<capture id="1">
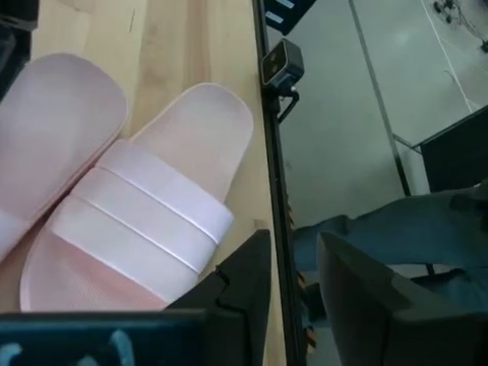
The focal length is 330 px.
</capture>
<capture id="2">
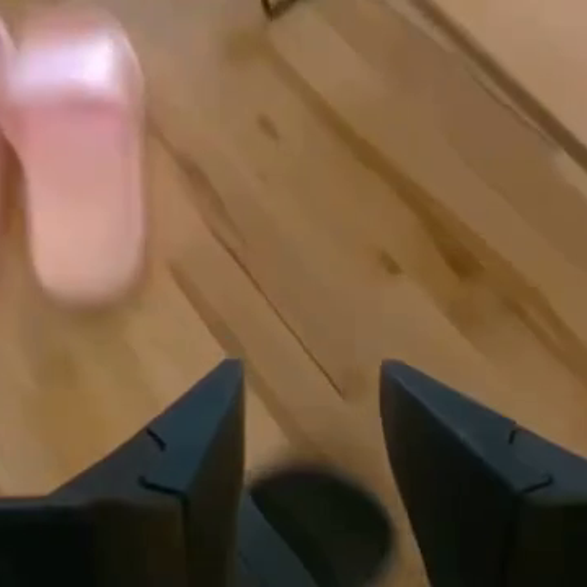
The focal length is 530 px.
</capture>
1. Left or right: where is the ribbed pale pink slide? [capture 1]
left
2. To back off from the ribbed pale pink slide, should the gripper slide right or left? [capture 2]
right
